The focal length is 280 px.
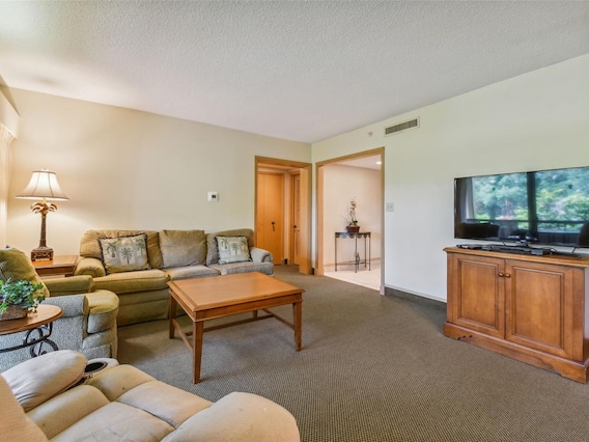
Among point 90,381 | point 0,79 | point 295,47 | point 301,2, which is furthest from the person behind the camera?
point 0,79

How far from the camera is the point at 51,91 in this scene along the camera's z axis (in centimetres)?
328

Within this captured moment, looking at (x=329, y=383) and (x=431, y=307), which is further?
(x=431, y=307)

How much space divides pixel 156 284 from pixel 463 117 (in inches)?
156

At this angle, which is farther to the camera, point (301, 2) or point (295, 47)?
point (295, 47)

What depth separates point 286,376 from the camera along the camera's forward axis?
80.8 inches

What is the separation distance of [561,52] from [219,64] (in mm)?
2999

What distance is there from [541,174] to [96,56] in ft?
13.2

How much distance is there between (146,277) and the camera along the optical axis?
3.08 m

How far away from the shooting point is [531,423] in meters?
1.59

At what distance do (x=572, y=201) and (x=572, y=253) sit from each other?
1.39ft

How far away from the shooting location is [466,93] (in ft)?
10.6

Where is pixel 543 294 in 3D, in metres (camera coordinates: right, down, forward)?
(1.93, 0.56, 2.17)

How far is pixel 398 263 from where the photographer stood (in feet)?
13.1

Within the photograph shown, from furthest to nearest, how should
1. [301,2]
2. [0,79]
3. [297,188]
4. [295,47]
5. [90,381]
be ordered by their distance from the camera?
[297,188] → [0,79] → [295,47] → [301,2] → [90,381]

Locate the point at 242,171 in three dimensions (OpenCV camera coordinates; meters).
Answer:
(-0.88, -0.83, 4.76)

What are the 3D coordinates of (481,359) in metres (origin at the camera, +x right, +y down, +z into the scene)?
(1.53, 1.13, 2.30)

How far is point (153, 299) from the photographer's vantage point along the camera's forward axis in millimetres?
3102

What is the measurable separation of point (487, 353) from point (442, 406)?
3.30ft

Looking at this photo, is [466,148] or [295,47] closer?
[295,47]

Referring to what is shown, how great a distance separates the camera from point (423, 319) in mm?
3194

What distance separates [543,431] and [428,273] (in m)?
2.18

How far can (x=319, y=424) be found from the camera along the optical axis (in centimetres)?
157
